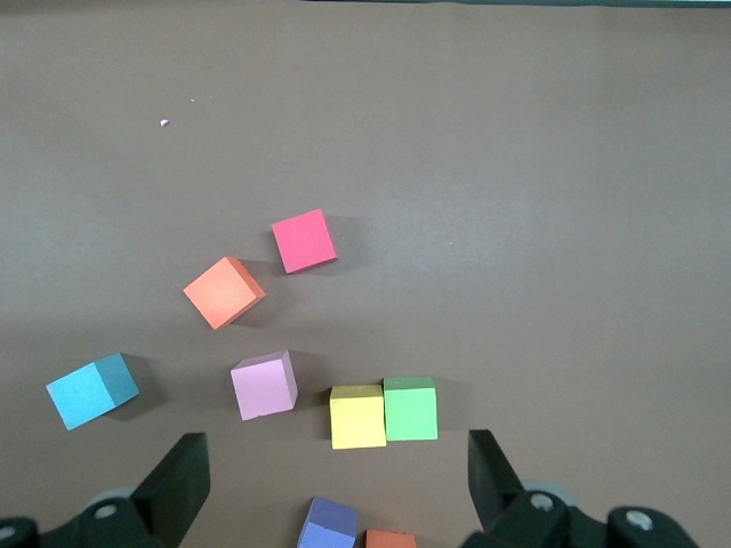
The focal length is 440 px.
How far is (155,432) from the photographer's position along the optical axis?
0.562 m

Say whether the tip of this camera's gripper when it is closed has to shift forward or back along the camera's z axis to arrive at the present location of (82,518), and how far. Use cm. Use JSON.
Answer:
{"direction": "back", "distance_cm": 6.3}

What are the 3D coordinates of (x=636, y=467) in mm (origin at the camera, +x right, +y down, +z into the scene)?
(349, 249, 569)

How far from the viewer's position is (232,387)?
563mm

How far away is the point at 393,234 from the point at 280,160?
0.172 meters

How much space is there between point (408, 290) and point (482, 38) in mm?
338

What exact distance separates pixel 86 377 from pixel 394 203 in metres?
0.417

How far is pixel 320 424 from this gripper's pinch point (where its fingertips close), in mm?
425

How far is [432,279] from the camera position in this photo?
565 millimetres

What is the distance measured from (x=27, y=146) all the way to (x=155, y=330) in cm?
28.4

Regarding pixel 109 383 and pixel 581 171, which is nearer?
pixel 109 383

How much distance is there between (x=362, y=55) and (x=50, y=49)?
0.396 m

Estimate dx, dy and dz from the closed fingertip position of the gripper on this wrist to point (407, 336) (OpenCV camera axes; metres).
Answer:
(0.061, 0.017, 0.401)

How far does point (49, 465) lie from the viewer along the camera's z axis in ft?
1.838

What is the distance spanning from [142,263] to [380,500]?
43.1 cm

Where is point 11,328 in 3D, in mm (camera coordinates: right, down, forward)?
(-454, 67, 558)

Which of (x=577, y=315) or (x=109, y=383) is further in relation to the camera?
(x=577, y=315)

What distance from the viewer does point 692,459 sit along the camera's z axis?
570 millimetres

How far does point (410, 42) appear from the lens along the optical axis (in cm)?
56.3

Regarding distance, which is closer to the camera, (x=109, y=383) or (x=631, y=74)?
(x=109, y=383)

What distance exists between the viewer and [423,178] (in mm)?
564

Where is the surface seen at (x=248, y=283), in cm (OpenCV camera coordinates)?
(-13.8, 0.9, 51.1)

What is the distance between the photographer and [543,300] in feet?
1.857

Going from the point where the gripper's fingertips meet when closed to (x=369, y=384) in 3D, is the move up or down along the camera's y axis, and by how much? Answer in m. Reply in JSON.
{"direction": "down", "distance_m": 0.079}

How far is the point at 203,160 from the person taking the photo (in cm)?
56.0
